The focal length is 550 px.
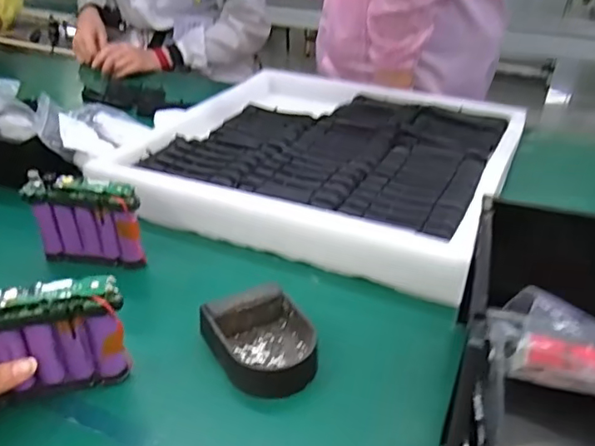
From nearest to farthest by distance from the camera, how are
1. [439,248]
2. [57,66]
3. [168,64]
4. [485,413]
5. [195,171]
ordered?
[485,413], [439,248], [195,171], [168,64], [57,66]

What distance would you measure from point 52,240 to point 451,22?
687mm

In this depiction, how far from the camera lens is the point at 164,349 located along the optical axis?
1.552 ft

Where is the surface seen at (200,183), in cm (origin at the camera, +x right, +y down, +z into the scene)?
(-10.8, -4.4, 61.0)

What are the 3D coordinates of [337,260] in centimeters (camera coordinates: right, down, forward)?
(4.2, 3.9, 57.3)

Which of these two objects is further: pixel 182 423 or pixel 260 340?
pixel 260 340

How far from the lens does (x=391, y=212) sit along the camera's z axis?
575 millimetres

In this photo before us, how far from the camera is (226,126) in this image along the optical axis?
78.7 centimetres

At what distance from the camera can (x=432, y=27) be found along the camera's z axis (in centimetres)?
86.9

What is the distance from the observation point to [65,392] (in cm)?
42.0

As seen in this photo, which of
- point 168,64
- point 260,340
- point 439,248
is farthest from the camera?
point 168,64

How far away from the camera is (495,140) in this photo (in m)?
0.727

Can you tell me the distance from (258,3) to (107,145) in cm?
58.0

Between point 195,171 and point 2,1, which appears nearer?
point 195,171

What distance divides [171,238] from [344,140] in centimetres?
27.7

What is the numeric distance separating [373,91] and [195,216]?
43.8cm

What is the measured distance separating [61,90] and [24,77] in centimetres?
11.2

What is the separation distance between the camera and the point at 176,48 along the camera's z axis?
47.27 inches

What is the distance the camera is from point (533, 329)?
1.312 ft

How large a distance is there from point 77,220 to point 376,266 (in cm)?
30.4

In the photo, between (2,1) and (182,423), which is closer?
(182,423)

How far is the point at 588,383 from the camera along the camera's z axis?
0.389 m

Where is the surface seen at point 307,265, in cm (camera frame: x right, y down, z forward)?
(1.0, 4.5, 56.9)
